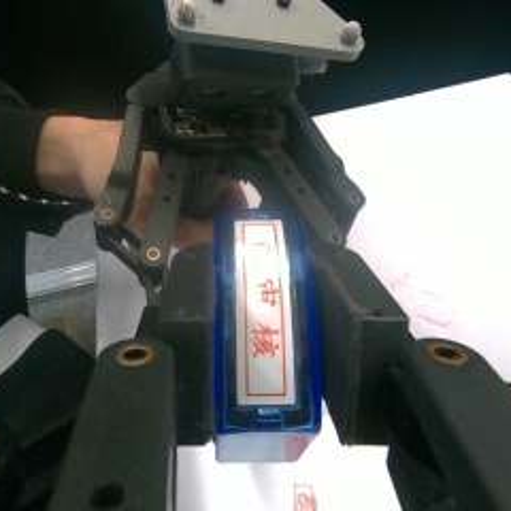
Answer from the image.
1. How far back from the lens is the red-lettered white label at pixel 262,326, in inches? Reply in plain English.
The camera's distance to the red-lettered white label at pixel 262,326 comes out to 3.4 inches.
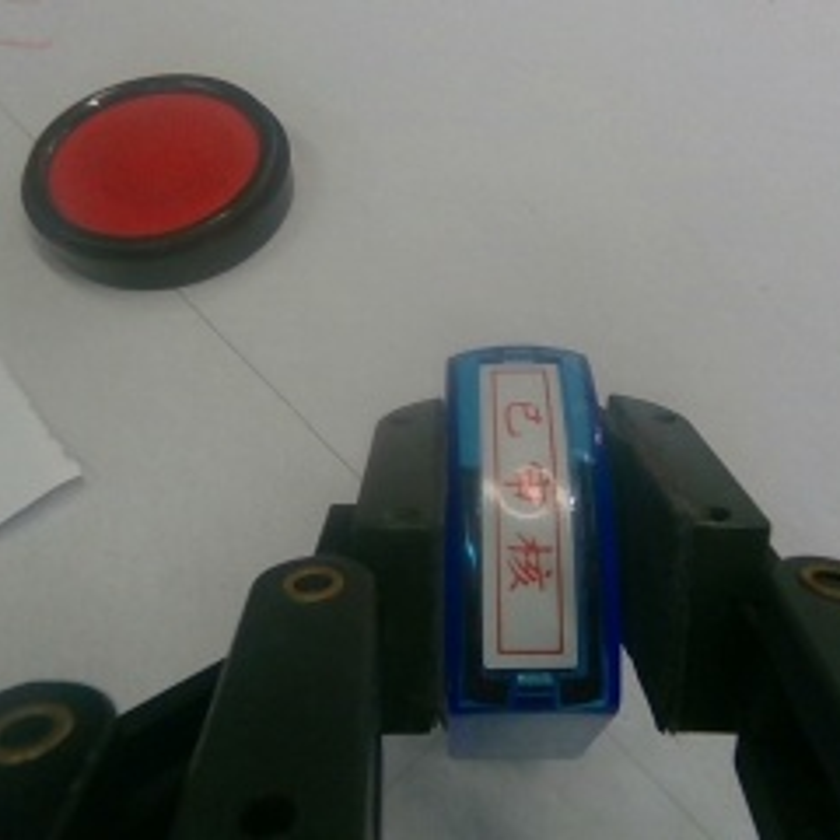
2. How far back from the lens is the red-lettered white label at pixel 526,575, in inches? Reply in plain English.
The camera's distance to the red-lettered white label at pixel 526,575 comes out to 3.3 inches.
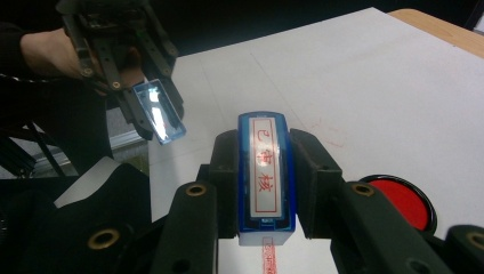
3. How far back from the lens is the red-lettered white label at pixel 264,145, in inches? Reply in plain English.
The camera's distance to the red-lettered white label at pixel 264,145 comes out to 3.6 inches.
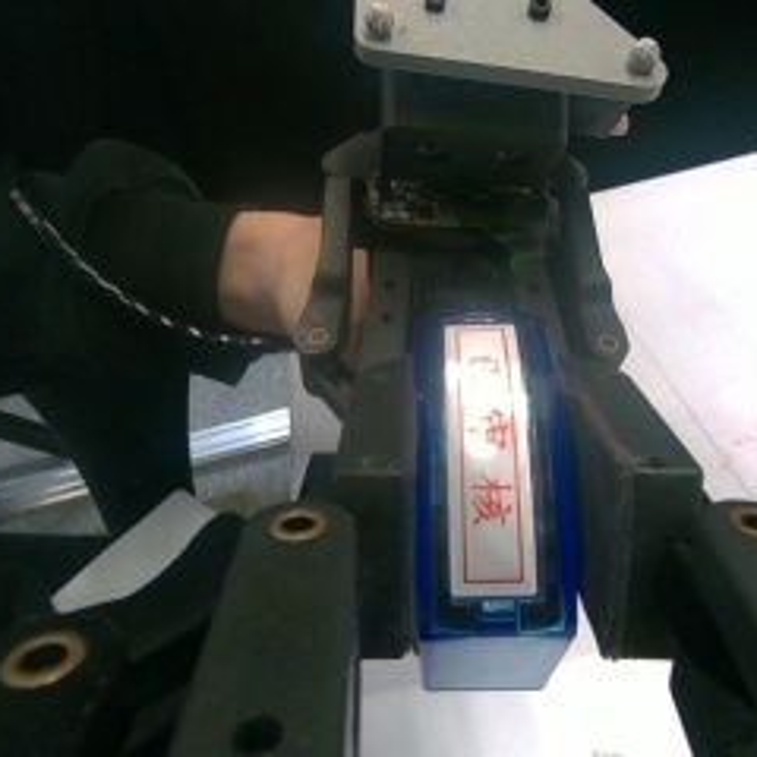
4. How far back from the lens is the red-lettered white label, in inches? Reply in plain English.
The camera's distance to the red-lettered white label comes out to 3.3 inches.
